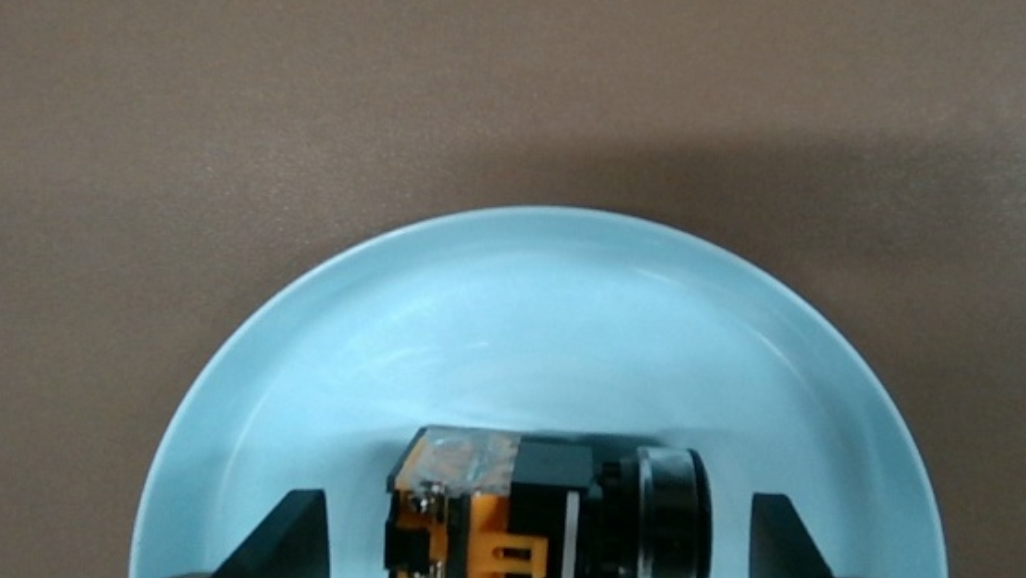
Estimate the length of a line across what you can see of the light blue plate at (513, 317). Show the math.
Physical size ~ 17.0 cm
Edge pixels: (158, 452), (917, 452)
Size in the image = 917 - 158 = 759 px
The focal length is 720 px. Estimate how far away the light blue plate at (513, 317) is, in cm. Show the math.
Distance from the camera = focal length * physical size / size in the image = 720 * 17.0 / 759 = 16.1 cm
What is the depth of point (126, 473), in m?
0.178
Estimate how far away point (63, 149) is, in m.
0.171
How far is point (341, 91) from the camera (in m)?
0.170
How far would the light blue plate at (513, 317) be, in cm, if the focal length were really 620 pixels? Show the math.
Distance from the camera = focal length * physical size / size in the image = 620 * 17.0 / 759 = 13.9 cm
